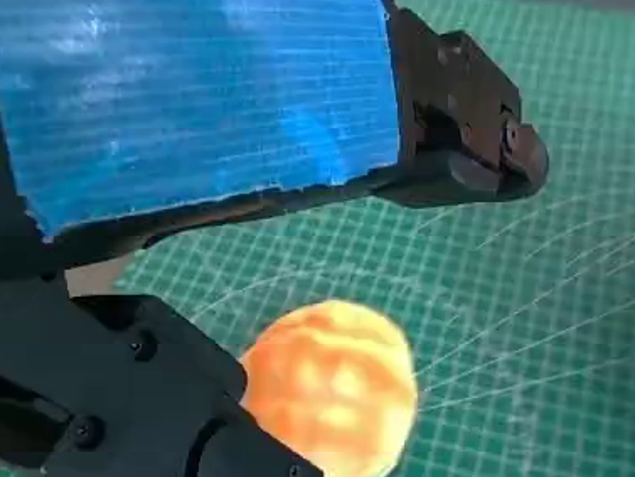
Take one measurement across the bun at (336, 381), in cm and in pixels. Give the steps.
Real size ≈ 7.1 cm
Edges: (270, 326), (407, 441)
Apparent size = √((407 - 270)² + (441 - 326)²) = 179 px
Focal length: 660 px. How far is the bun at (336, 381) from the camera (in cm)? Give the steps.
Distance from the camera = focal length · real size / apparent size = 660 · 7.1 / 179 = 26.2 cm
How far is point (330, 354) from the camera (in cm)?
25.0
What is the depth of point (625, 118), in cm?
39.3
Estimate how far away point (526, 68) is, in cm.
42.1
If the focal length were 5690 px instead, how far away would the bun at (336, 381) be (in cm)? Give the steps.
Distance from the camera = focal length · real size / apparent size = 5690 · 7.1 / 179 = 225.7 cm
